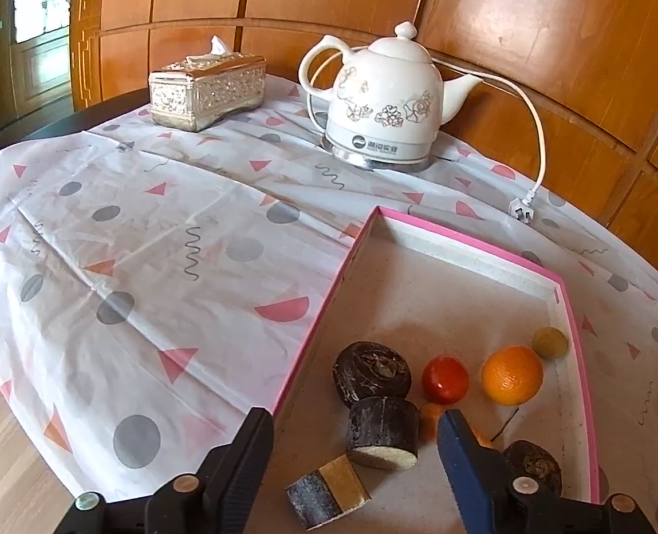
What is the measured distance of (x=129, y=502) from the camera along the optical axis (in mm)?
62

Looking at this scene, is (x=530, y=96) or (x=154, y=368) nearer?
(x=154, y=368)

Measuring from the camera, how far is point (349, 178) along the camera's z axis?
395 millimetres

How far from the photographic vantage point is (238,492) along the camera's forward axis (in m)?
0.07

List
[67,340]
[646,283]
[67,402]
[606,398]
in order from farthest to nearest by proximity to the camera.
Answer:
[646,283]
[606,398]
[67,340]
[67,402]

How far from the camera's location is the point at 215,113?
49.6 centimetres

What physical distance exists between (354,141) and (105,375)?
1.217 ft

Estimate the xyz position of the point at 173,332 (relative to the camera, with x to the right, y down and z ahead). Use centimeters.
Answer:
(-10.2, 3.9, 21.0)

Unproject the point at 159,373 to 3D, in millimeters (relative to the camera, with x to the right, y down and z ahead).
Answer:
(-102, 60, 186)

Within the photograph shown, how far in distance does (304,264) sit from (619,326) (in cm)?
35.3

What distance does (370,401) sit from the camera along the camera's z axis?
0.16m

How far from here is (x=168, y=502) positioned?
0.06m

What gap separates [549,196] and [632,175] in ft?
0.48

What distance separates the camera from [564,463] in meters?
0.16

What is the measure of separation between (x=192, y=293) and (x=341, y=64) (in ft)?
1.64

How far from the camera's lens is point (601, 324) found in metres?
0.29

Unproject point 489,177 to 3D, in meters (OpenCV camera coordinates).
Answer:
(0.231, -0.139, 0.470)

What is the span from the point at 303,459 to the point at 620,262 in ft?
1.65

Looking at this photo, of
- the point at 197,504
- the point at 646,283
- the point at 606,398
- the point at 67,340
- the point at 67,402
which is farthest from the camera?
the point at 646,283

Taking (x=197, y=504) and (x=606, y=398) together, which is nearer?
(x=197, y=504)

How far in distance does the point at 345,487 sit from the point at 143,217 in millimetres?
293

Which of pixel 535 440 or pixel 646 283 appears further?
pixel 646 283

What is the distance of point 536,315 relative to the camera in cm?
27.0
